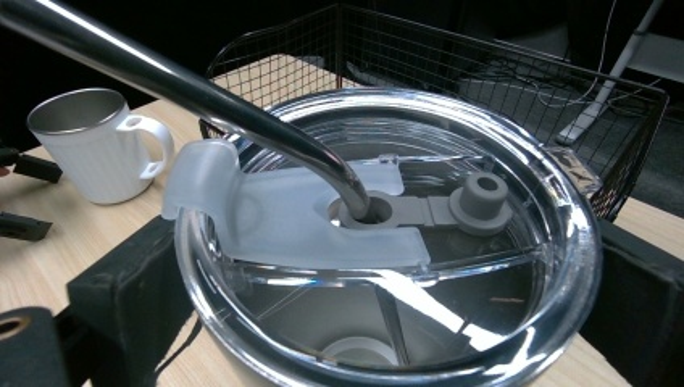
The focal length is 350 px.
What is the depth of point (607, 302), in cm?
7.1
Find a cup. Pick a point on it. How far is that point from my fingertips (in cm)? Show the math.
Where the fingertips would meet: pixel (369, 213), depth ≈ 11.2 cm
Cup: pixel (99, 142), depth ≈ 33.7 cm
Forward = object depth − fingertip depth = 33.7 − 11.2 = 22.5 cm
Right of the fingertips ≈ -24.3 cm
Down from the fingertips ≈ -5.5 cm
Distance = √(forward² + right² + down²) = √(22.5² + (-24.3)² + (-5.5)²) = 33.6 cm
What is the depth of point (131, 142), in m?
0.36
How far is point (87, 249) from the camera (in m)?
0.35
